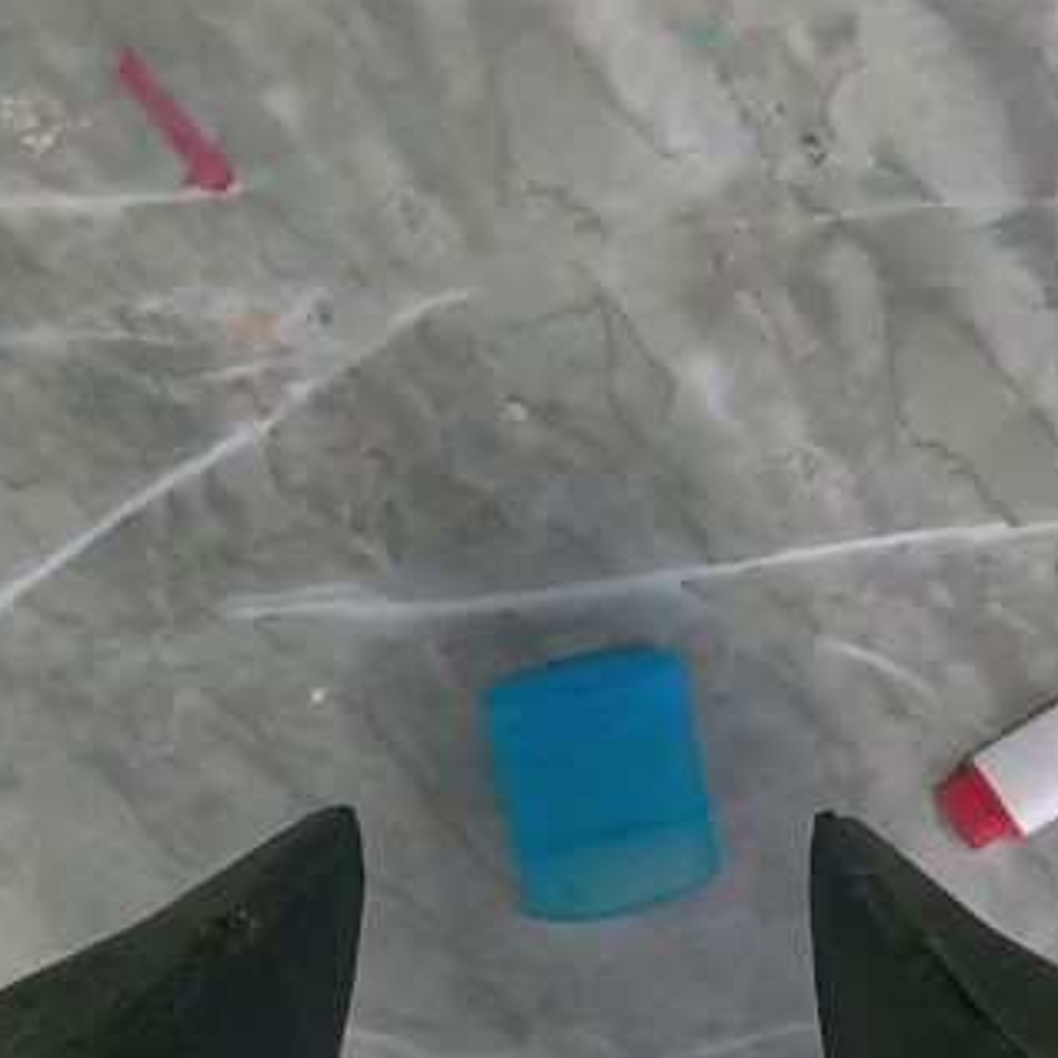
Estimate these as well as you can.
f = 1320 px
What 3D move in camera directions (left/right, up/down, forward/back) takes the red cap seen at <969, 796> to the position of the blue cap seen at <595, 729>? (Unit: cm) left 5.1 cm, up 1.0 cm, back 1.3 cm
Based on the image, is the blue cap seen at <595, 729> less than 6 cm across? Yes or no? yes
